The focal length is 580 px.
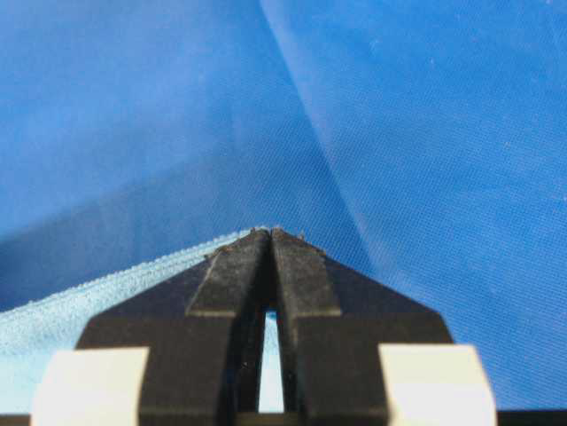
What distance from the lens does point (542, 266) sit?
9.50 inches

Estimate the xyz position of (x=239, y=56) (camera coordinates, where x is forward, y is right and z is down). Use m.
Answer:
(0.259, -0.018, -0.074)

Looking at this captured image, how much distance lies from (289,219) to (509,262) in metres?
0.094

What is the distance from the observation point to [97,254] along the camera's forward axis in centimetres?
23.7

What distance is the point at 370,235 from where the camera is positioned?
0.242 metres

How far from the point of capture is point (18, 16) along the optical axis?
0.260 meters

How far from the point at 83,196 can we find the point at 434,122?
15.5 centimetres

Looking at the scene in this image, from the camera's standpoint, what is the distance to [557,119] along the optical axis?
0.258 m

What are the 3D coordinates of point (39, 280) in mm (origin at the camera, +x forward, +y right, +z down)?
(234, -98, 24)

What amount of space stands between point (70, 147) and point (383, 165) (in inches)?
5.31

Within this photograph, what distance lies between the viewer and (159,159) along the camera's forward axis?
248mm

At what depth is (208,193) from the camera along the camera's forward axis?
24.4 cm

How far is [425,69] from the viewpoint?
26.1 cm

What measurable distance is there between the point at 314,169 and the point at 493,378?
11.1 cm
